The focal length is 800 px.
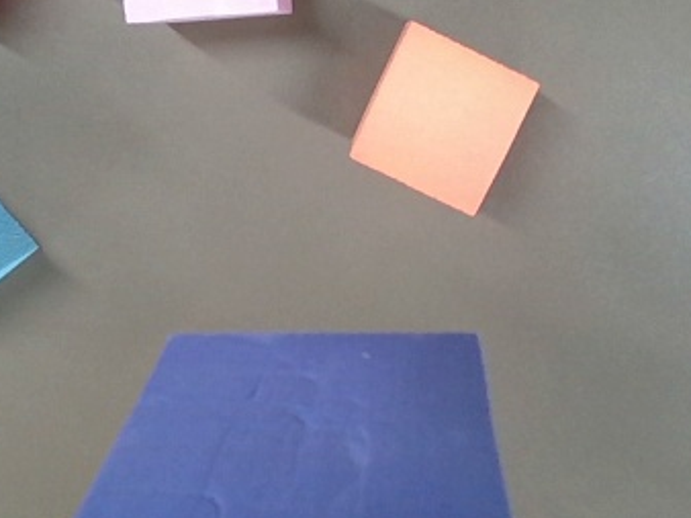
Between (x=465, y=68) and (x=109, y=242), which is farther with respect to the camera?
(x=109, y=242)

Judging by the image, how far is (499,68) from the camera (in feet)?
1.056

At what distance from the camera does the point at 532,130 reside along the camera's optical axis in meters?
0.388

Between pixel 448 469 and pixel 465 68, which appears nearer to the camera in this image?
pixel 448 469

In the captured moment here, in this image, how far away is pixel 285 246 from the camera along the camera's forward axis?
41.1 centimetres

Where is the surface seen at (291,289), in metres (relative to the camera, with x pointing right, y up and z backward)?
(-0.028, -0.016, -0.417)

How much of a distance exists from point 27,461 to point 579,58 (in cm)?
36.9

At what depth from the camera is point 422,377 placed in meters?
0.134

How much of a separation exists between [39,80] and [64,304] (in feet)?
0.381

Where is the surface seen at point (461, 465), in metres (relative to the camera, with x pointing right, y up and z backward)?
(0.017, -0.030, -0.113)

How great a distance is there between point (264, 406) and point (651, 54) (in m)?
0.318

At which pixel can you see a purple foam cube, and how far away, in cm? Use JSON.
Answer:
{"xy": [291, 476], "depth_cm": 11.2}

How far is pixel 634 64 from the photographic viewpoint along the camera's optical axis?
14.82 inches

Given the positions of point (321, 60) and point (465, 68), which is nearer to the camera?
point (465, 68)

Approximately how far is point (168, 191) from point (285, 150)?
0.208 feet

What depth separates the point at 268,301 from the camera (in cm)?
42.0

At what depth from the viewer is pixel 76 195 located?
0.408 metres

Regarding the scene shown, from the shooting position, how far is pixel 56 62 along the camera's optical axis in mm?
389
